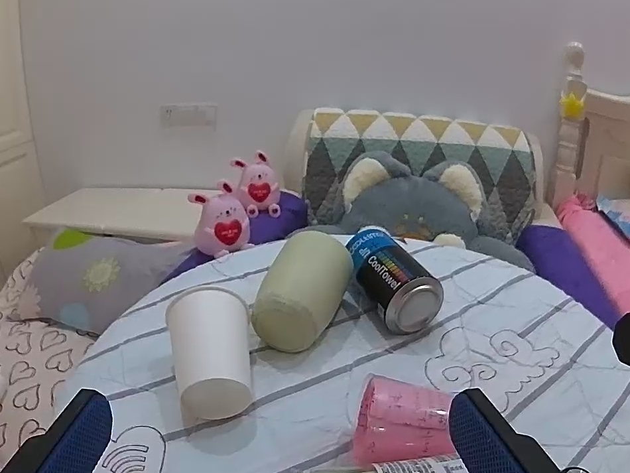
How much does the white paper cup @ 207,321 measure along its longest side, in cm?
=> 10.4cm.
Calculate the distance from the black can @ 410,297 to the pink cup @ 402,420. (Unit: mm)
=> 154mm.
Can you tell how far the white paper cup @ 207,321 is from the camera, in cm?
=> 30.6cm.
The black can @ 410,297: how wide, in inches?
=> 2.2in.
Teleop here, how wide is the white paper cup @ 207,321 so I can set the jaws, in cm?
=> 5.7cm.
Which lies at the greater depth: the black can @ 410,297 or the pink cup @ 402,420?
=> The black can.
